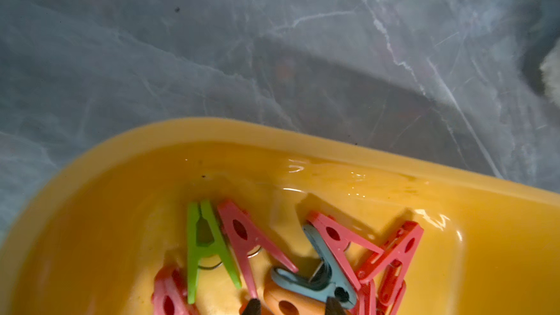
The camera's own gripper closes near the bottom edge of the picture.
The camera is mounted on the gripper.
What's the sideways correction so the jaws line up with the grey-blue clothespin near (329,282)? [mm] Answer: right: 19 mm
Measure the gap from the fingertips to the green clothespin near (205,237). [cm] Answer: 5.7 cm
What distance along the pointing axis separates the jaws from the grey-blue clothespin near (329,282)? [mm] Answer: 26 mm
